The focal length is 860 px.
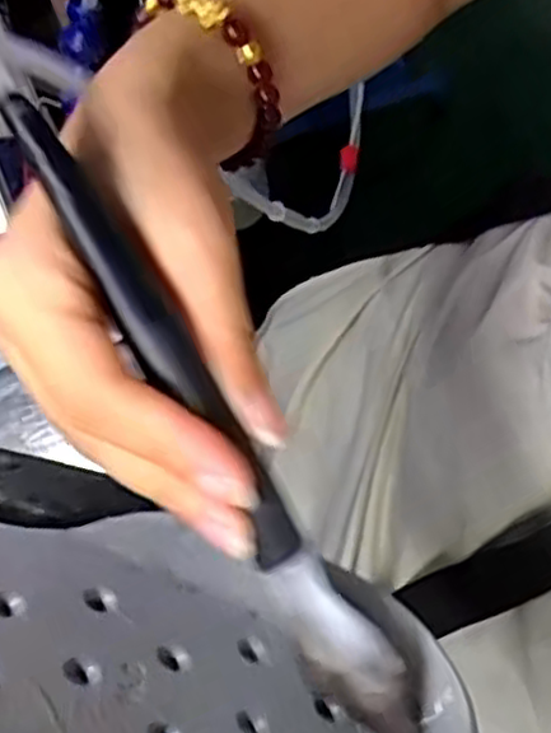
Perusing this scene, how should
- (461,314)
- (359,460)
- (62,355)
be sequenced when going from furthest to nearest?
(359,460), (461,314), (62,355)

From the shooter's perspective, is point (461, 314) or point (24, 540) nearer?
point (24, 540)

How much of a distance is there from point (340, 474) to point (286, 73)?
0.305m

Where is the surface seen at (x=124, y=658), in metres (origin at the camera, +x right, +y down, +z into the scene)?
(-0.036, 0.069, 0.205)

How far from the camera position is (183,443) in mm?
196

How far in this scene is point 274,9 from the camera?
272mm

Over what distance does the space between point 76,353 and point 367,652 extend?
0.098m

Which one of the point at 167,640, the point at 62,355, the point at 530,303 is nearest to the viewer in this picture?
the point at 62,355

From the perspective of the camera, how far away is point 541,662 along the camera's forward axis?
1.349 feet

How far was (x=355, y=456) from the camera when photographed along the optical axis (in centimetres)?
52.9

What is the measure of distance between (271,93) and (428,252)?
261 millimetres

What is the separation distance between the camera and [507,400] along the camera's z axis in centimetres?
38.3

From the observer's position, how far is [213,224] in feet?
0.708

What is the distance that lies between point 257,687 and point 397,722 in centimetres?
3.6

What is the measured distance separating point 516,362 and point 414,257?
0.553 ft

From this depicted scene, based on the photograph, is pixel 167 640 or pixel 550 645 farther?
pixel 550 645

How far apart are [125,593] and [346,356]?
0.334 m

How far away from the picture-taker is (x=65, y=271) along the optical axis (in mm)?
198

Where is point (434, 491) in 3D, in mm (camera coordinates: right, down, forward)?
(80, 63, 430)

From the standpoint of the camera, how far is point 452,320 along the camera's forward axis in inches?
17.02

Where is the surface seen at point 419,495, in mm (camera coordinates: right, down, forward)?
(74, 67, 442)

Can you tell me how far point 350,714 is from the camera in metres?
0.218

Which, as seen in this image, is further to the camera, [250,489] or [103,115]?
[103,115]
